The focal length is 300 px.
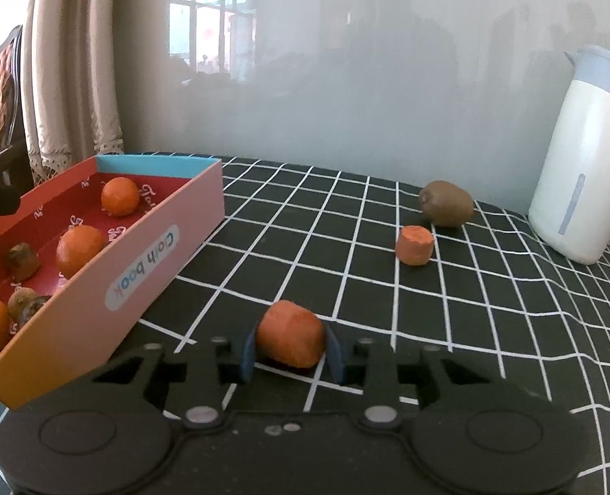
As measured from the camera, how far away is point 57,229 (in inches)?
9.08

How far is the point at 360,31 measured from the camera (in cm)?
32.7

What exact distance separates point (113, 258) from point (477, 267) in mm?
275

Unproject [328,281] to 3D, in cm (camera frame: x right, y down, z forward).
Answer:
(1.7, 2.4, 21.5)

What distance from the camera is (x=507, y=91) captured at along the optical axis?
0.995ft

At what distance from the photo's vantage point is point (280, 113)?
418 mm

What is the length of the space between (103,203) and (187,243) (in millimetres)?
124

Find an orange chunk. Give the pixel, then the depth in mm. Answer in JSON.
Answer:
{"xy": [290, 331], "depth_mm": 124}

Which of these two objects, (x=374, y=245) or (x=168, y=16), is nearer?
(x=374, y=245)

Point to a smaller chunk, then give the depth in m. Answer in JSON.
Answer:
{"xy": [414, 245], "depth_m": 0.229}

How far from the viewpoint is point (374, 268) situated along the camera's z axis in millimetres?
231

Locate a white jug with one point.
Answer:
[576,163]

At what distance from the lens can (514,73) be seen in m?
0.286

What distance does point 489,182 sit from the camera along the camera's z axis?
0.374 meters

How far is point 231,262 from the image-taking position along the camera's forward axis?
225 millimetres

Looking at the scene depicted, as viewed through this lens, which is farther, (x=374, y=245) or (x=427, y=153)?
(x=427, y=153)

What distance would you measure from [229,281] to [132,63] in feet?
1.667

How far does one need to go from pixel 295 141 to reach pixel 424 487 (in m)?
0.445

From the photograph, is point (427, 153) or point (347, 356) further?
point (427, 153)

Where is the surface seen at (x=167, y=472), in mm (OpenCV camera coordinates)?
(-23, 38, 37)

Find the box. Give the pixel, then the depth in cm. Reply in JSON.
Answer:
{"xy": [152, 249], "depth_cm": 16.8}

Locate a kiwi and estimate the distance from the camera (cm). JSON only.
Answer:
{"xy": [447, 202], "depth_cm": 27.3}

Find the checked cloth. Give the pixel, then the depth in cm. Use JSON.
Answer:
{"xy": [381, 305], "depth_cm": 19.7}
